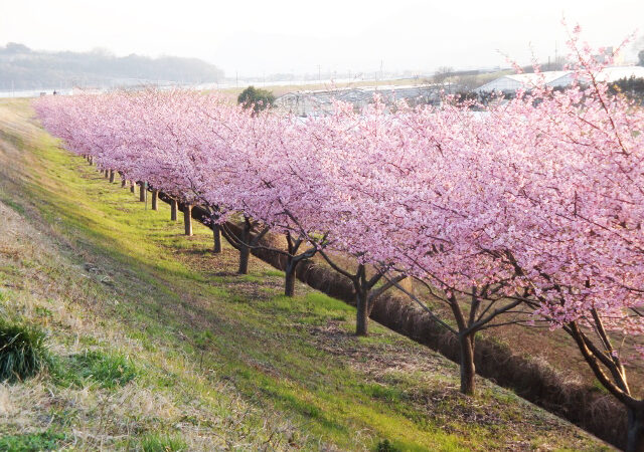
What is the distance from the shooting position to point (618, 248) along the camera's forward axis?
9344 millimetres

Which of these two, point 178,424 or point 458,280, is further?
point 458,280

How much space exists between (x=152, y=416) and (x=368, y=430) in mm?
7132

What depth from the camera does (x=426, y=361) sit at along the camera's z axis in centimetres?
1983

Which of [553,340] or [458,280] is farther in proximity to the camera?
[553,340]

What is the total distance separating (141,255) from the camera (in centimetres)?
2852

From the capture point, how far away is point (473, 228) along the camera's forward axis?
11.9 meters

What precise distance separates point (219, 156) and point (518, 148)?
17.5 metres

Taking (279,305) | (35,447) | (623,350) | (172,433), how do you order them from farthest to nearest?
1. (279,305)
2. (623,350)
3. (172,433)
4. (35,447)

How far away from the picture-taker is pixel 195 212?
49.1 metres

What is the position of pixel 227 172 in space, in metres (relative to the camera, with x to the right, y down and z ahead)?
(-4.47, -2.56, 27.45)

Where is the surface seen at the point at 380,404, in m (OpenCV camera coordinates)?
(1.59, 4.83, 15.61)

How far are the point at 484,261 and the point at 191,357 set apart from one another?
282 inches

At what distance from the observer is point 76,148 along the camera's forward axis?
199ft

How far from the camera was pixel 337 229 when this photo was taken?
18.2 meters

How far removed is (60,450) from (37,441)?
316mm

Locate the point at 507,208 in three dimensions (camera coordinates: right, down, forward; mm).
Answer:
(3748, -356, 11656)

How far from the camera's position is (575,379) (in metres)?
18.3

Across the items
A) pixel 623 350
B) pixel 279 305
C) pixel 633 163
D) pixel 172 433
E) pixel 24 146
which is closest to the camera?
pixel 172 433

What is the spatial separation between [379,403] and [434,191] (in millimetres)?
6021

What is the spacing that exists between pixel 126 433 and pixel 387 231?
1037 centimetres

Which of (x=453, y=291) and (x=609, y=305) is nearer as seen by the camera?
(x=609, y=305)

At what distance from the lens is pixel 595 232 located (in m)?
10.8
